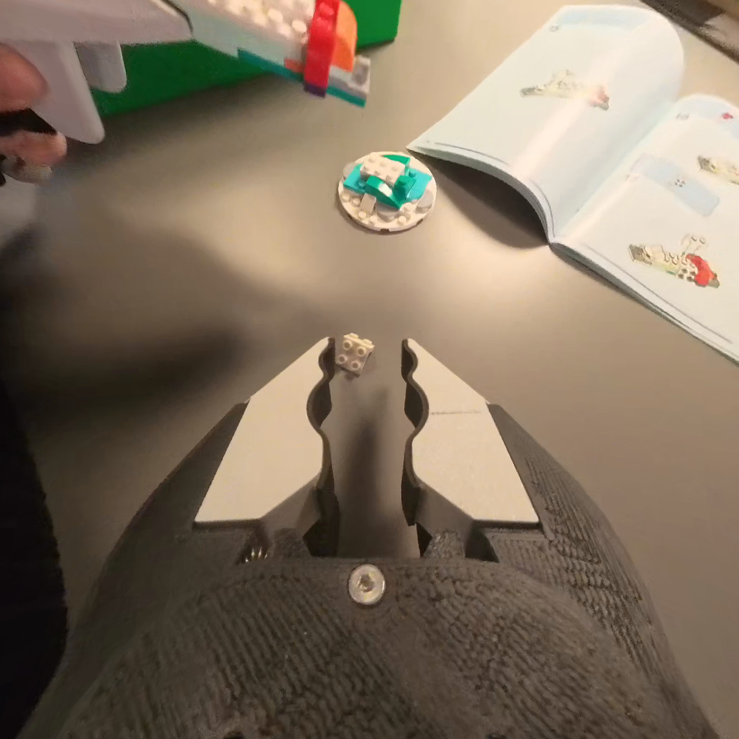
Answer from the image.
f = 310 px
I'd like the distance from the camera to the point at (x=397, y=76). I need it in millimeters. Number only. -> 244
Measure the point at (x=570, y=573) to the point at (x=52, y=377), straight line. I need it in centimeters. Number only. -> 23.5
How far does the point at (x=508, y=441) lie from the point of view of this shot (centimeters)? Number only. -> 8.1
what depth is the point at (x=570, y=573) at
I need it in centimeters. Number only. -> 5.5
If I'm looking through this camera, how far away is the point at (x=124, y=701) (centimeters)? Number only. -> 3.9
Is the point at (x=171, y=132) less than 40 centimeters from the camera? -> Yes.
